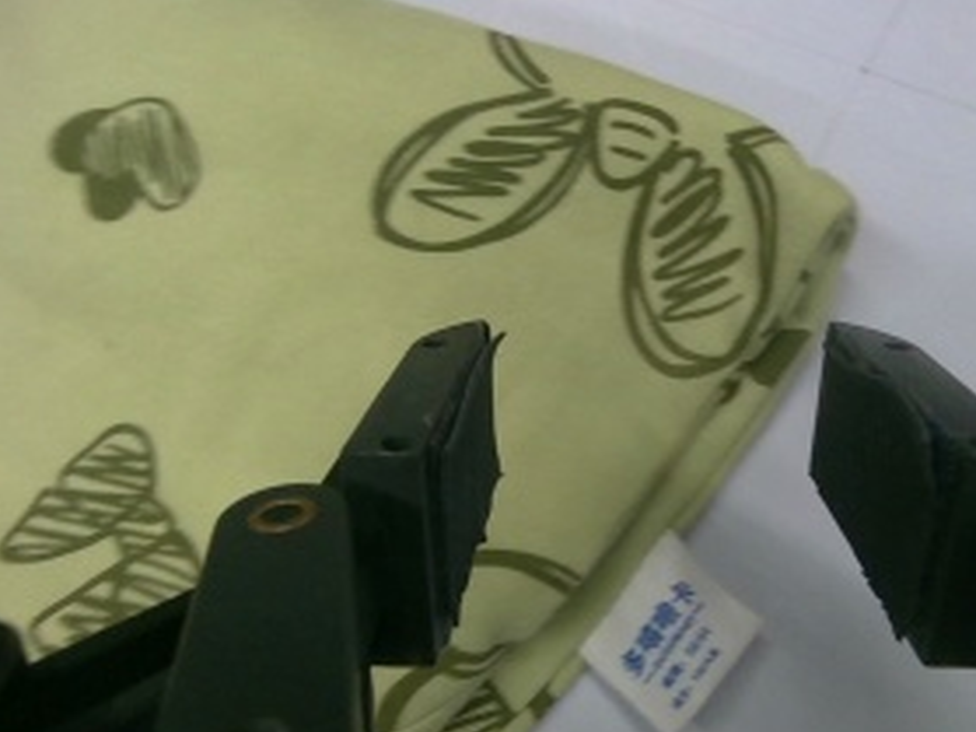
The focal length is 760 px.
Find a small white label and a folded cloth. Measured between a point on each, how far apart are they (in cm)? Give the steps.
Small white label: at (669, 632), depth: about 13.2 cm
Folded cloth: at (208, 292), depth: about 14.6 cm
Gap in the image plane: about 10.6 cm
Depth gap = 14.6 - 13.2 = 1.4 cm
Straight-line distance = sqrt(gap in the image plane^2 + depth gap^2) = sqrt(10.6^2 + 1.4^2) = 10.7 cm
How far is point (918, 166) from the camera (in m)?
0.162
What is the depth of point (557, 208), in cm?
14.5
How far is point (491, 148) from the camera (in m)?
0.150
